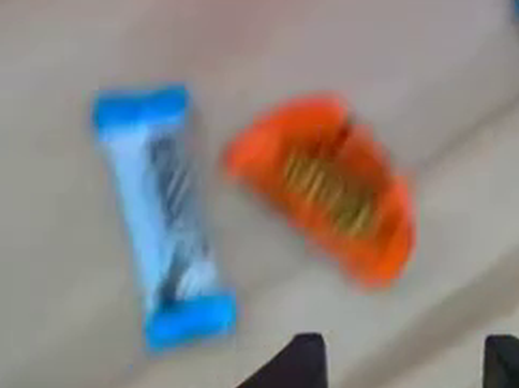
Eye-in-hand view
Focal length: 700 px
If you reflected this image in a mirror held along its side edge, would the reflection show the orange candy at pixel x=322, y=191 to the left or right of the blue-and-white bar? Left.
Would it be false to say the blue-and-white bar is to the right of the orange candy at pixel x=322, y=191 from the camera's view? Yes.
